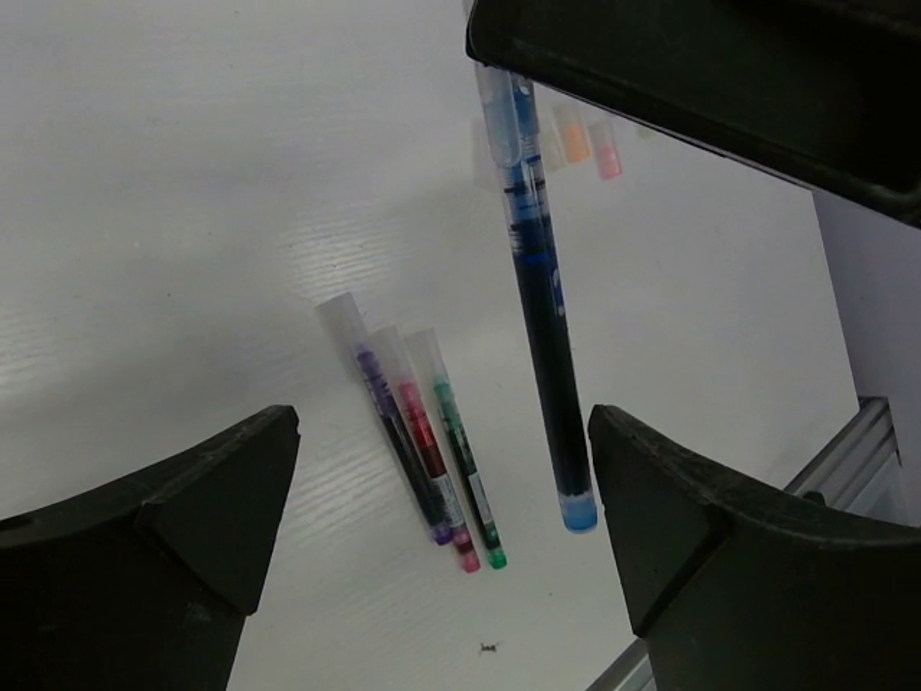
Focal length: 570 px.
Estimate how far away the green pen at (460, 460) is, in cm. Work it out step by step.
True span ≈ 14.0 cm
Endpoints: (418, 333), (496, 568)
Span in the image = √((496 − 418)² + (568 − 333)²) = 248 px
Distance = focal length × true span ÷ span in the image = 570 × 14.0 ÷ 248 = 32.2 cm
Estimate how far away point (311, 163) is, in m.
0.274
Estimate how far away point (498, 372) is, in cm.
33.3
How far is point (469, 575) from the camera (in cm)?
31.3
